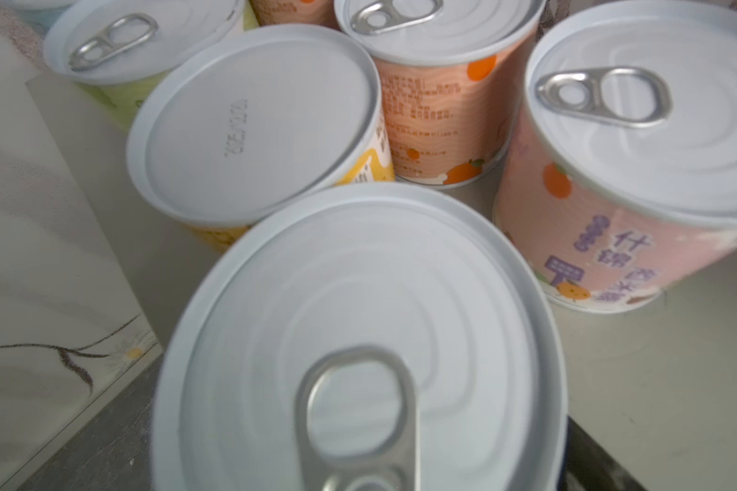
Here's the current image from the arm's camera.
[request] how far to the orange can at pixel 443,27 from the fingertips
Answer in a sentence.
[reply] Right now, the orange can at pixel 443,27 is 12.1 cm from the gripper tips.
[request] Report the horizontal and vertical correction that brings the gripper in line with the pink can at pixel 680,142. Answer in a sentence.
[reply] In the wrist camera view, aligning the jaws with the pink can at pixel 680,142 takes a move of 6.8 cm right and 7.4 cm up.
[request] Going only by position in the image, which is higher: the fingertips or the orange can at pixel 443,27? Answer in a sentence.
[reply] In the image, the orange can at pixel 443,27 appears higher than the fingertips.
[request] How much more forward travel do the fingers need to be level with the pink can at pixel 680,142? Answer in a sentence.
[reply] Measured along the approach axis, the fingertips are short of the pink can at pixel 680,142 by 1.7 cm.
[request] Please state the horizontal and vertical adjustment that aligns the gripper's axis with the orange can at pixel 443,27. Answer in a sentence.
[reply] To center the orange can at pixel 443,27 on the tool axis, the gripper moves 1.3 cm right and 10.2 cm up.
